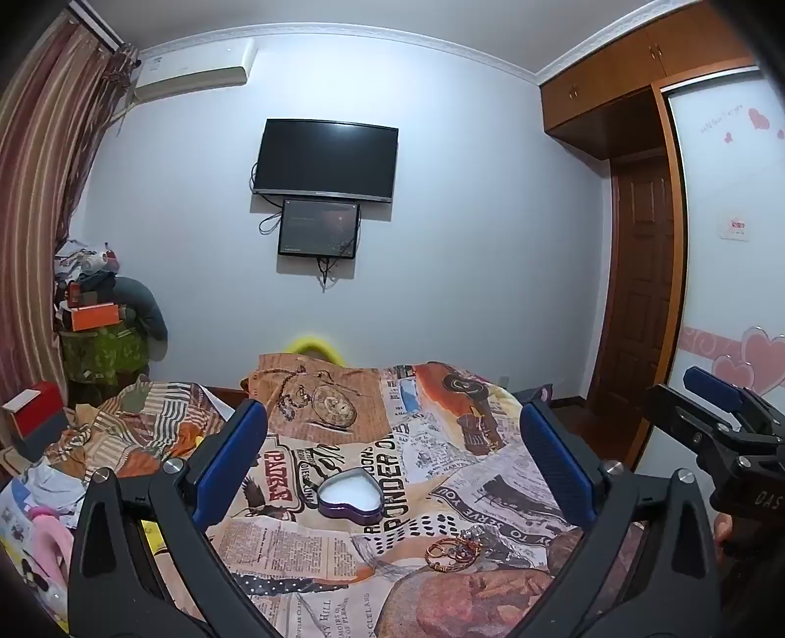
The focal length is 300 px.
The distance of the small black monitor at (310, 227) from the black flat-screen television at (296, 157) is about 0.396 meters.
